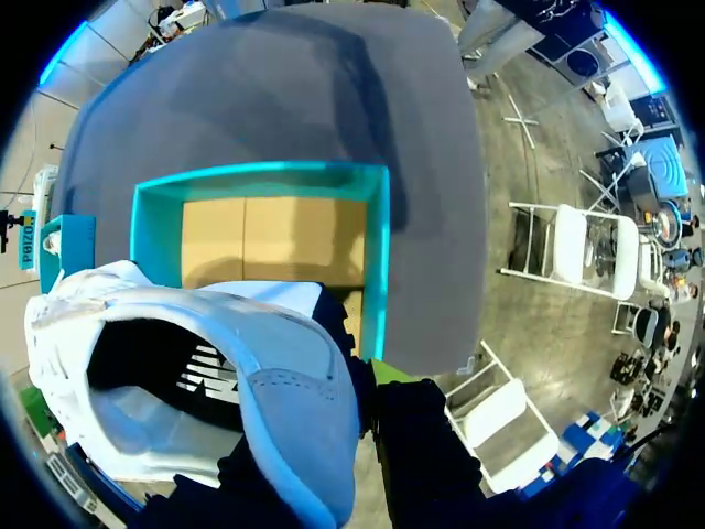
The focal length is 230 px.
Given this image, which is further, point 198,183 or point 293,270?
point 293,270

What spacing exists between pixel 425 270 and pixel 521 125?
69.82 inches

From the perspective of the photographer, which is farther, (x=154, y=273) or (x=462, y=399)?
(x=462, y=399)

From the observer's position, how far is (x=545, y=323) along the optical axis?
130.4cm

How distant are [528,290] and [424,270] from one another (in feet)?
4.59

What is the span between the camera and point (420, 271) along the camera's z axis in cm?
40.1

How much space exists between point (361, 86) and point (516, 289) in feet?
4.85

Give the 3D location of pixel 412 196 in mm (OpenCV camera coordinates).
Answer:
(109, -128, 386)

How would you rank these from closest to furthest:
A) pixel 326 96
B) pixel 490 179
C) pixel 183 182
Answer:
pixel 183 182, pixel 326 96, pixel 490 179

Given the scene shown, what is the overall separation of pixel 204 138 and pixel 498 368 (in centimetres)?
192.9

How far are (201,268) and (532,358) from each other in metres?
2.10

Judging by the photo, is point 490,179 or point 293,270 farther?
point 490,179

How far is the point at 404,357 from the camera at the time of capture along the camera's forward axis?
1.360ft

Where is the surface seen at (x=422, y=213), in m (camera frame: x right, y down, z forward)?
(0.126, -0.100, 0.390)

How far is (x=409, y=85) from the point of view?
365 mm

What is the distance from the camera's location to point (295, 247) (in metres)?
0.38

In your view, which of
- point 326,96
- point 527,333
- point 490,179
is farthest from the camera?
point 527,333

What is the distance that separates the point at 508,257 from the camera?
122.9 cm

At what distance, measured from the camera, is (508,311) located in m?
1.26

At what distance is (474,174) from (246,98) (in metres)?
0.49

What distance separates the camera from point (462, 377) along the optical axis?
1273mm

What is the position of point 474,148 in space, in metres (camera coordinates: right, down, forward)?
(0.254, -0.250, 0.383)

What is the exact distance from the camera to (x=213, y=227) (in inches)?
14.55
